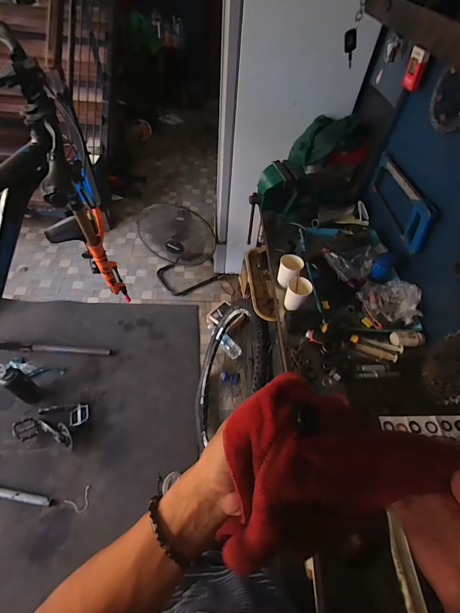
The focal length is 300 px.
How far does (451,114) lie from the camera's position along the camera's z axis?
0.735 m

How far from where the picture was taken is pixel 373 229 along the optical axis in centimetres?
112.8

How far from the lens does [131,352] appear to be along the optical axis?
5.757 feet

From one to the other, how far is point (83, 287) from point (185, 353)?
887 mm

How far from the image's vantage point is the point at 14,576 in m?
1.148

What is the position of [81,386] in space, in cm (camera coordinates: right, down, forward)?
(-82.1, 44.1, 164.0)

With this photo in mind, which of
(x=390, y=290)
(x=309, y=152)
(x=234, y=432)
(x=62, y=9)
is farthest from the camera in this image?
(x=62, y=9)

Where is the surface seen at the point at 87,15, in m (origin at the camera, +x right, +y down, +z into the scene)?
(-0.892, -1.822, 1.854)

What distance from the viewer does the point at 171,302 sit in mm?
2009

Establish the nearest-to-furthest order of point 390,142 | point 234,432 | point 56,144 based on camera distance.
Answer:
1. point 234,432
2. point 56,144
3. point 390,142

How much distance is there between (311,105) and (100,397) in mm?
1709

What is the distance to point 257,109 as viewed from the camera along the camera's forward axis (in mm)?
1296

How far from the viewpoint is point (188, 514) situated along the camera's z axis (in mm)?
287

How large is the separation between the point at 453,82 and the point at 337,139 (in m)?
0.496

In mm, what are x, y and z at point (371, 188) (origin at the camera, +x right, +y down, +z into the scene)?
(536, -447, 1121)

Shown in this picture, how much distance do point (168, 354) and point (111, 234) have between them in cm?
116.5

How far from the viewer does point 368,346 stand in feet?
2.695

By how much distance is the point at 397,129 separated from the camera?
0.961m

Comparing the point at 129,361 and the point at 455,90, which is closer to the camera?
the point at 455,90

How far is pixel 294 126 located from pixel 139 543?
1523 mm

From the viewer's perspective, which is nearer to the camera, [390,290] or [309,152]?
[390,290]

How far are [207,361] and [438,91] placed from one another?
141.2cm

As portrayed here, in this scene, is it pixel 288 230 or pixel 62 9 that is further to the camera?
pixel 62 9
